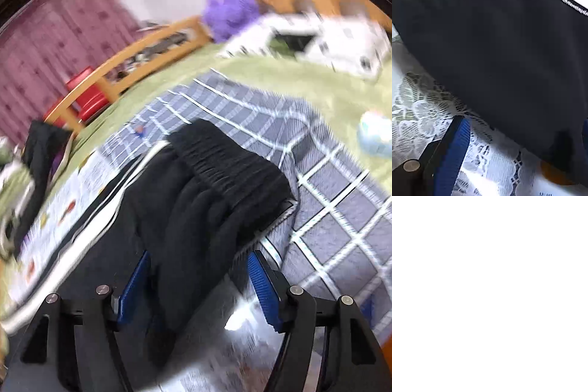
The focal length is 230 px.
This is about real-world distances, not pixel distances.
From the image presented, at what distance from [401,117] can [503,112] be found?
78 millimetres

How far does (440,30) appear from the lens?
0.488 ft

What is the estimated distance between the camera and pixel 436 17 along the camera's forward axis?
0.15 m

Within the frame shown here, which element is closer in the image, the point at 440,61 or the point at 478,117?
the point at 440,61

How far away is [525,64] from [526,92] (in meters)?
0.02

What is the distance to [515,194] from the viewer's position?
6.28 inches

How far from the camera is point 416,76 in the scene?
0.17 metres

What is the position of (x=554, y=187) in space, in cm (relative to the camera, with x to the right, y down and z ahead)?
(4.7, 7.0, 16.5)

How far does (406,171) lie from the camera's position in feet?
0.26

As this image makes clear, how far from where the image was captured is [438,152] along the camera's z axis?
0.09 meters

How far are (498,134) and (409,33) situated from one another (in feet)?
0.31

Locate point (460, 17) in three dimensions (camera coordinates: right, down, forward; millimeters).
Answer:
(-21, -55, 155)

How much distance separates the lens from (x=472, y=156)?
16.4 centimetres

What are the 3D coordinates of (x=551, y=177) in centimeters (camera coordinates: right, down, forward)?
(4.5, 6.2, 16.7)

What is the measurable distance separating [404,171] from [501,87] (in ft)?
0.28

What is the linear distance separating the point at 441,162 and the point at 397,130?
0.293ft

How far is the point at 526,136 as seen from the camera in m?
0.14

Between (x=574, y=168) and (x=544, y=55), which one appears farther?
(x=544, y=55)

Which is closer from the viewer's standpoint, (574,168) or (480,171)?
(574,168)

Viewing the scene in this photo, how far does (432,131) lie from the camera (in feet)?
0.54

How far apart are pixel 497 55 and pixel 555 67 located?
0.04 meters
